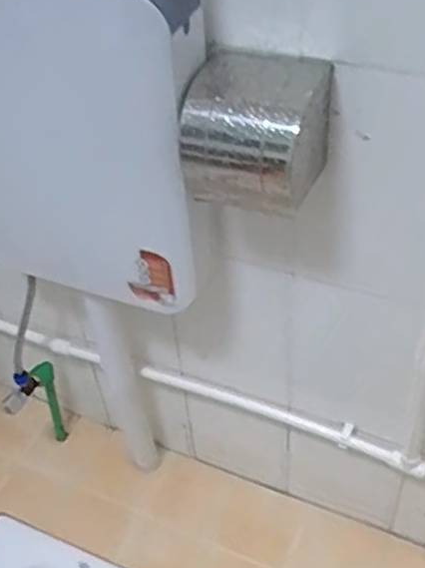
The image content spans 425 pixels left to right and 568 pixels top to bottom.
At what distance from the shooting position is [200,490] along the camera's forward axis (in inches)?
57.71

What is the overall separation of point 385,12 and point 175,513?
1045 mm

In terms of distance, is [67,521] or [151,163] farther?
[151,163]

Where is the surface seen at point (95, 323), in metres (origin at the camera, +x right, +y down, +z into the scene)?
(-0.198, 0.068, 1.230)

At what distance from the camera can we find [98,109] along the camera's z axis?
155.1cm

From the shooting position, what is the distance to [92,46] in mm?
1384

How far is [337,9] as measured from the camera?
2.567 feet

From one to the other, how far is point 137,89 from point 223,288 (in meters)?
0.626

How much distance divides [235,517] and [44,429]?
1.555 feet

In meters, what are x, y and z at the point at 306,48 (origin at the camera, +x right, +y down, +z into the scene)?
(0.095, -0.238, 0.799)

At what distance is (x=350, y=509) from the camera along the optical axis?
1332 millimetres

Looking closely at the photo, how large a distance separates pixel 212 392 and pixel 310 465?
23.3 centimetres

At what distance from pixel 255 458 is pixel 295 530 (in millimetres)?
153

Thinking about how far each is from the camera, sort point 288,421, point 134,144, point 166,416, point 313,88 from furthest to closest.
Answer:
1. point 134,144
2. point 166,416
3. point 288,421
4. point 313,88

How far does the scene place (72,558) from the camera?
1373 mm

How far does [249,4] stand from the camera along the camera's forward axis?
783 mm

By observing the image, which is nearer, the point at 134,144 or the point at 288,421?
the point at 288,421

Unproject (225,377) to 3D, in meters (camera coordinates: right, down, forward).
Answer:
(0.023, 0.164, 1.270)

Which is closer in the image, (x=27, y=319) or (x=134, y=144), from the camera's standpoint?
(x=27, y=319)

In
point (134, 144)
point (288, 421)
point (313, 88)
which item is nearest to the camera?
point (313, 88)

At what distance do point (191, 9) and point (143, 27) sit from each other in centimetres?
68.6

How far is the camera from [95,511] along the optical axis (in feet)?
4.755

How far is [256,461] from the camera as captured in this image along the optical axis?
4.594 ft
